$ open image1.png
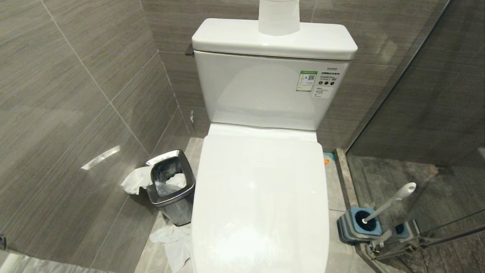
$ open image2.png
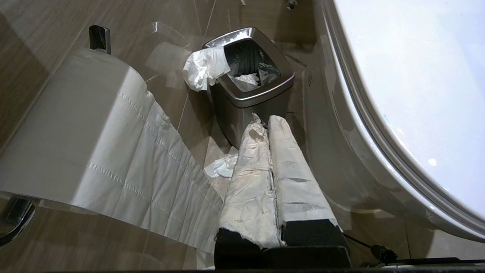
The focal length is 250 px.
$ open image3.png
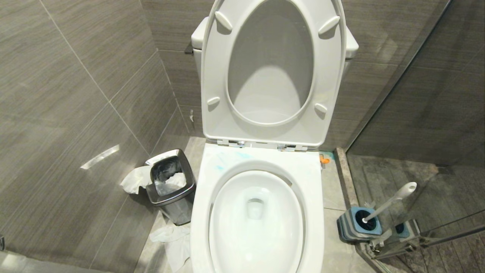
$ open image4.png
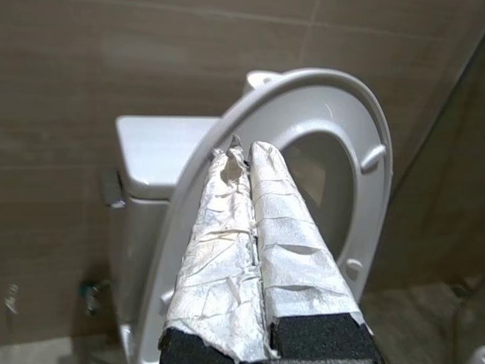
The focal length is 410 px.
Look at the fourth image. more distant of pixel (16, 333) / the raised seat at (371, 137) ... pixel (16, 333)
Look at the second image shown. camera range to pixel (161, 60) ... 438 mm
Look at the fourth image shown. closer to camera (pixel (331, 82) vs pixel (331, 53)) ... pixel (331, 82)
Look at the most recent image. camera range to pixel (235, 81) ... 804 mm
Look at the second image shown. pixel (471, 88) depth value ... 354 mm
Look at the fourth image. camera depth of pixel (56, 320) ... 1067 mm
